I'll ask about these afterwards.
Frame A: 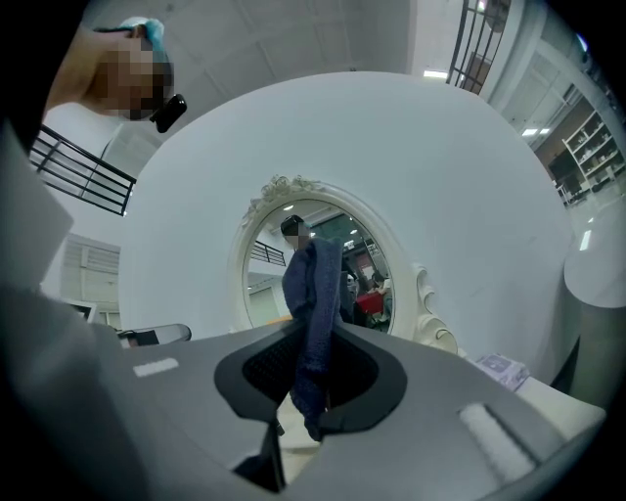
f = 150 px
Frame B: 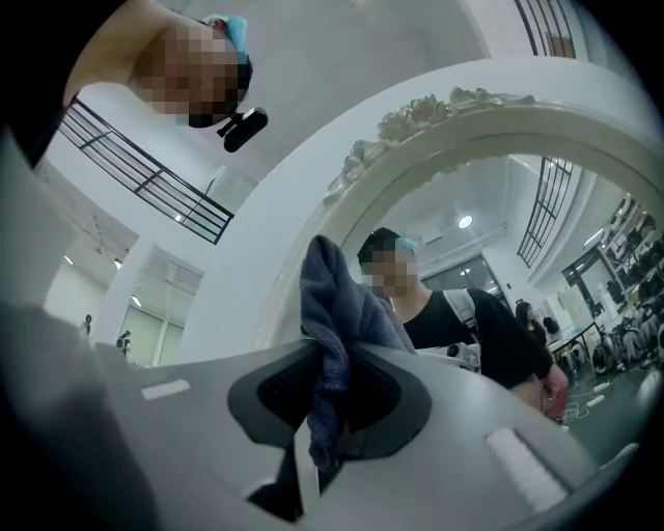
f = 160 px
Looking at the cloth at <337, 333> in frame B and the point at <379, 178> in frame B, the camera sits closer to the cloth at <337, 333> in frame B.
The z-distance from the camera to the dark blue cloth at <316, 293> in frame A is 101 millimeters.
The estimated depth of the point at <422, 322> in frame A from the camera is 298 millimeters.
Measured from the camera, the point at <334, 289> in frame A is 102 millimeters away.
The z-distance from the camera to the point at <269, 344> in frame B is 129 millimeters.
